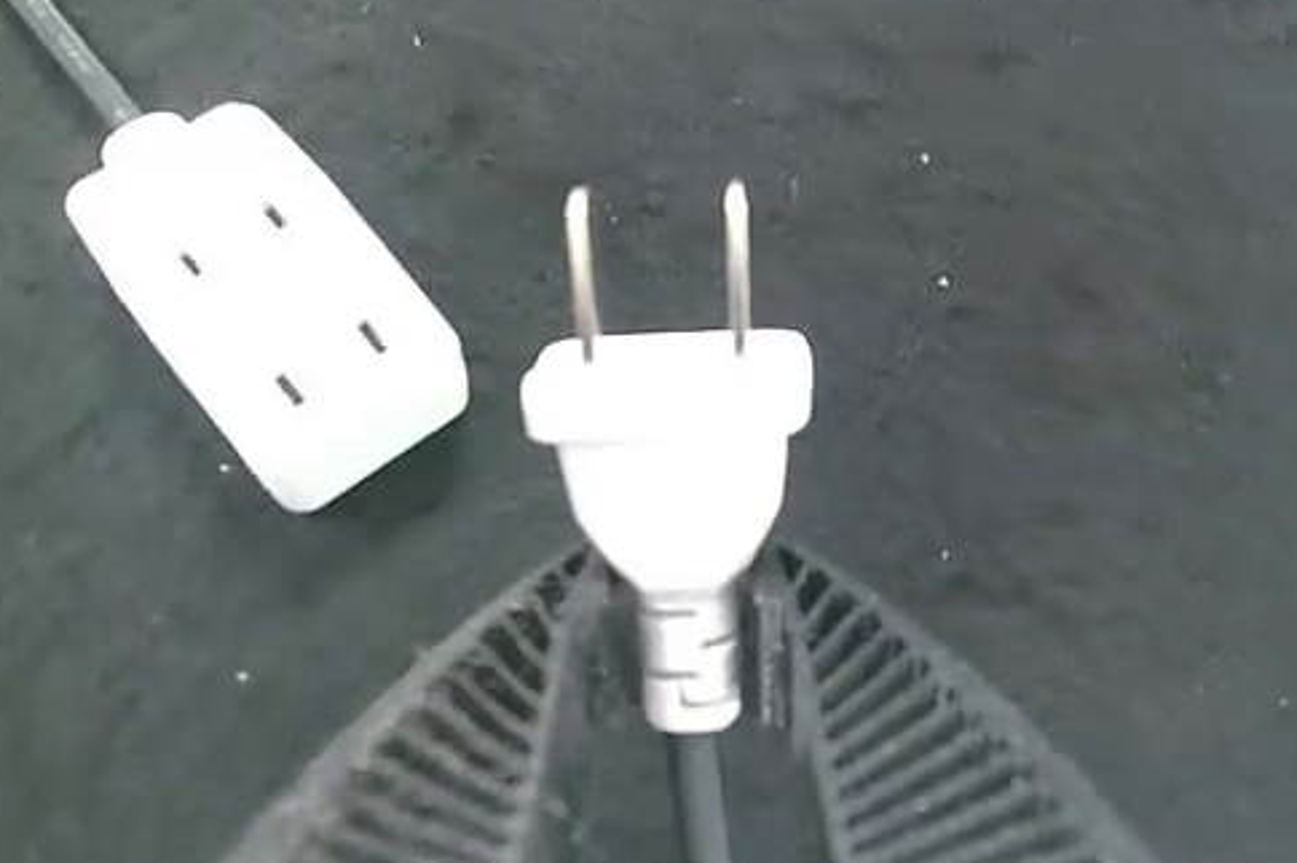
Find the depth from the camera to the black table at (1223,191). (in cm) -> 22.2 cm
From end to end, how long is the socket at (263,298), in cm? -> 5.6 cm
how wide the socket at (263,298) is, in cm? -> 3.0 cm
